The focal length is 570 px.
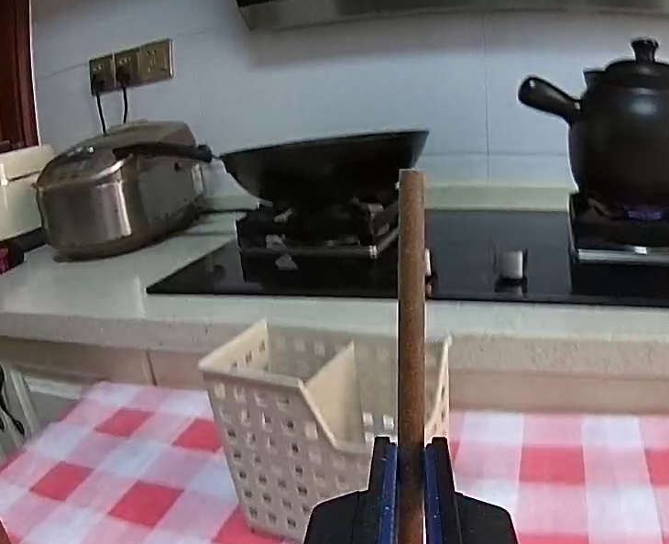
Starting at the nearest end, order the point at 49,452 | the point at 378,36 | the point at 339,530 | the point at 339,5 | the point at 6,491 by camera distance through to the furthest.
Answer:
the point at 339,530 → the point at 6,491 → the point at 49,452 → the point at 339,5 → the point at 378,36

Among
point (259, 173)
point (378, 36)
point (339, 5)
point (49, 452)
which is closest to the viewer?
point (49, 452)

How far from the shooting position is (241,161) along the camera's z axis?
2.514 ft

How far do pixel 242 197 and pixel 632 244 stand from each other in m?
0.820

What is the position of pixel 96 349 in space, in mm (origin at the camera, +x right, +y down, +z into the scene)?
(-316, 95, 697)

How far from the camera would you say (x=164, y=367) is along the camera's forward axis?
0.662 m

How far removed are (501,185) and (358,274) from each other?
481mm

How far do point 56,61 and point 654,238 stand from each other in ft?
4.676

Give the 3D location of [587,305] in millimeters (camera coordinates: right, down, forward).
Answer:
(252, 31, 525)

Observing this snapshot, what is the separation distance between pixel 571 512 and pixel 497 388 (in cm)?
16.1

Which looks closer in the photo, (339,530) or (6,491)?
(339,530)

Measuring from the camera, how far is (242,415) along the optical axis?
1.187 ft

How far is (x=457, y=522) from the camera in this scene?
0.290 feet

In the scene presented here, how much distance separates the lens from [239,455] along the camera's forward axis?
382 millimetres

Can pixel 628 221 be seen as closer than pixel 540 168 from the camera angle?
Yes

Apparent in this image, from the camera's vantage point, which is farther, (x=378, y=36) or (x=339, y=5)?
(x=378, y=36)

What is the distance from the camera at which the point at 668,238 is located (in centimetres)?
61.4

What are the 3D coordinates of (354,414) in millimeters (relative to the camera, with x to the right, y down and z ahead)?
(13, 101, 394)

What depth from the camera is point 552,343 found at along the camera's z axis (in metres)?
0.472

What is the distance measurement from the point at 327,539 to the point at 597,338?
0.437m

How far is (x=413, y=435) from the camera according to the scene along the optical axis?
4.74 inches

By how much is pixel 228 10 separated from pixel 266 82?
18.8 cm

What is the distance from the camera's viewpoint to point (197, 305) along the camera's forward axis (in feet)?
2.119
